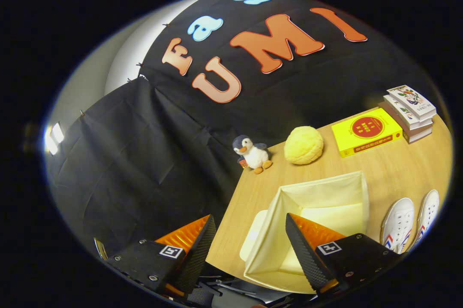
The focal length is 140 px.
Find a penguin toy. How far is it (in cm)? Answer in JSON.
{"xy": [252, 154], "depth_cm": 68.0}
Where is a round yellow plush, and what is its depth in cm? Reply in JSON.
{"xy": [304, 145], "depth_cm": 48.2}
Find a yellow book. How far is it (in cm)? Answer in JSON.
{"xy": [365, 131], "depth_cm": 36.4}
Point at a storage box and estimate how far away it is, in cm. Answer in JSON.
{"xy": [323, 195], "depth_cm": 28.9}
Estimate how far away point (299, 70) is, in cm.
50.2
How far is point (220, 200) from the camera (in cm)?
108.4
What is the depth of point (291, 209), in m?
0.341
